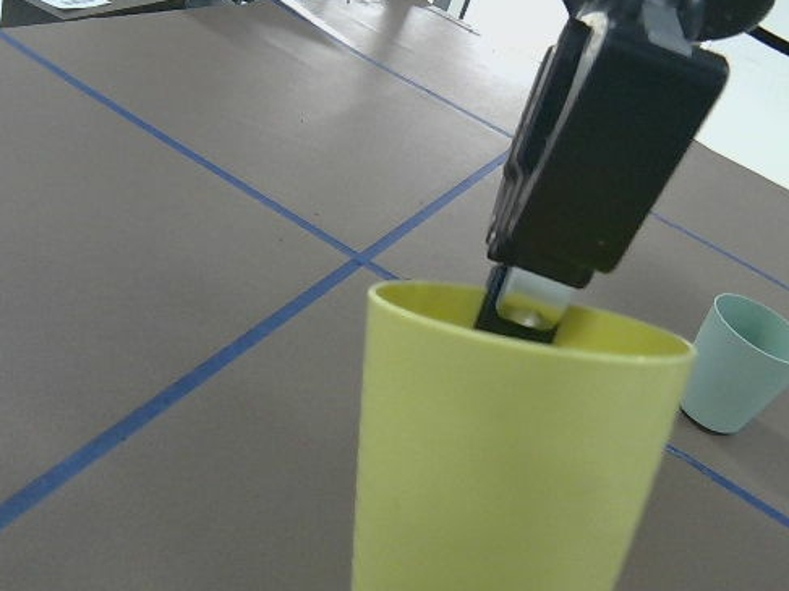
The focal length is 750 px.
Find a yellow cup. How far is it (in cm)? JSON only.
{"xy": [512, 450], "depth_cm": 15.0}
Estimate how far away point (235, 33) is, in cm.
87.1
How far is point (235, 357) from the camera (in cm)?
44.7
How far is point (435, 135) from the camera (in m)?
0.844
